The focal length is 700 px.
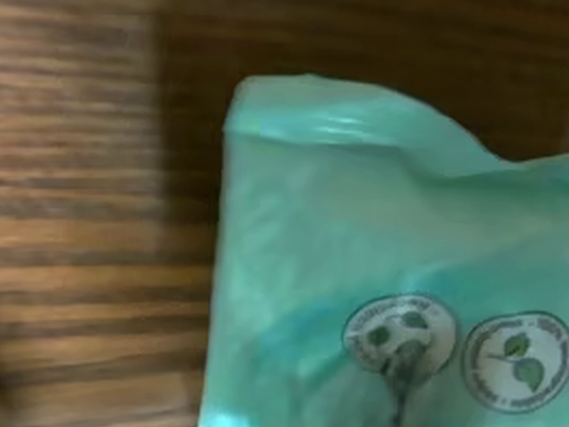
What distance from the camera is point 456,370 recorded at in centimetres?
8.6

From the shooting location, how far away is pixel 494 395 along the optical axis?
0.086 meters

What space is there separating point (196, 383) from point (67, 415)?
0.060 feet

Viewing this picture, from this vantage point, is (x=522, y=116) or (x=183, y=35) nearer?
(x=183, y=35)

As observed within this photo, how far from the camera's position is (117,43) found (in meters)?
0.076

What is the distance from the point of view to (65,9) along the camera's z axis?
0.239 ft

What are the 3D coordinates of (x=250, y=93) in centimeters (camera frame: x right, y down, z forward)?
(-0.4, -1.4, 8.2)

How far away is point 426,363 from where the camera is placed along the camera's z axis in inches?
3.42

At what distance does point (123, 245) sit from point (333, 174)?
27 mm

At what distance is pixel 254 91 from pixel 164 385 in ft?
0.147

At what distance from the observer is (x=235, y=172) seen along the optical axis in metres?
0.084

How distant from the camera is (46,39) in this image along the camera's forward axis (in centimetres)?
7.3

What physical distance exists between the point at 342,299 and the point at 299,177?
0.016 meters

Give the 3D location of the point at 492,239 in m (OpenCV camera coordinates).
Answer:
(0.025, 0.003, 0.083)

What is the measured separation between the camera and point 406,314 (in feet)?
0.279

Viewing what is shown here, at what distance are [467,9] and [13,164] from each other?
0.059 m

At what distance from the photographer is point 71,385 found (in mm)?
93

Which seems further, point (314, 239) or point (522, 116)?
point (522, 116)

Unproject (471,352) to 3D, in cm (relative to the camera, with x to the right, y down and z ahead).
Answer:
(2.4, 1.8, 8.5)
